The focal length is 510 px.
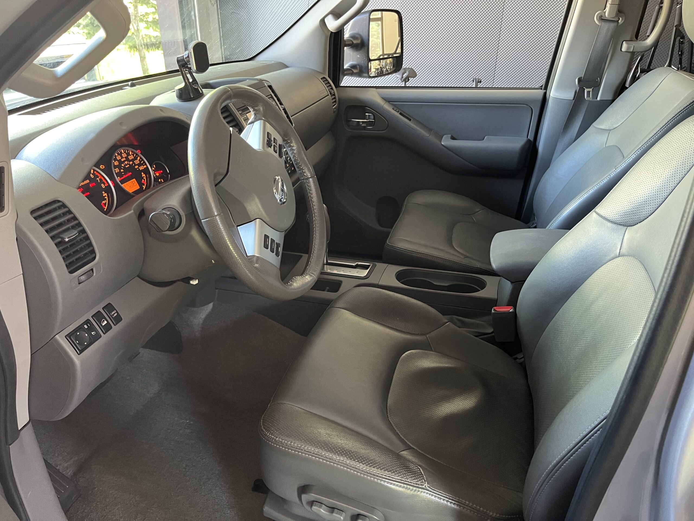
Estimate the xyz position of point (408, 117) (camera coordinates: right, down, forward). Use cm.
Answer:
(29, -66, 235)

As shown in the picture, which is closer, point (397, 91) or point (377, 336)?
point (377, 336)

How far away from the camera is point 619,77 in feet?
6.74

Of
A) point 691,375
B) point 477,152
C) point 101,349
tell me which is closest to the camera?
point 691,375

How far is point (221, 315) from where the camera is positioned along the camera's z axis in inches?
83.4

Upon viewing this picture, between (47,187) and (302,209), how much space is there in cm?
145

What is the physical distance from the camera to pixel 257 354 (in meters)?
1.92

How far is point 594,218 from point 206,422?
126 centimetres

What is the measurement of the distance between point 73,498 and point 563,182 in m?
1.79

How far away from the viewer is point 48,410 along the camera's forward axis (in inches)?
40.2

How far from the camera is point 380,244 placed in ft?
8.09

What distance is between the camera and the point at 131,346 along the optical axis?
1.18m

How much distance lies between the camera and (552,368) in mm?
970

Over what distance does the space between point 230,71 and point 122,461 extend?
150cm

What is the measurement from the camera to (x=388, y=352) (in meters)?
1.18

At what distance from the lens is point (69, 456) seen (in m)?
1.49

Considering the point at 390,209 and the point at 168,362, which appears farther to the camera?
the point at 390,209

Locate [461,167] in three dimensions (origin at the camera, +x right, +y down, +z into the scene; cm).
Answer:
(52, -42, 231)

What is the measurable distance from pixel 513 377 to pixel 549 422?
10.7 inches

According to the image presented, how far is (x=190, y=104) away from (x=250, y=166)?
1.56 feet

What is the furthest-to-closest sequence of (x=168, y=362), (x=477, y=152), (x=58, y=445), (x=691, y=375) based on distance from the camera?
(x=477, y=152) → (x=168, y=362) → (x=58, y=445) → (x=691, y=375)

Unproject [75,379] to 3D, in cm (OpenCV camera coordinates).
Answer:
(-52, 23, 98)

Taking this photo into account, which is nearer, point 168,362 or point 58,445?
point 58,445
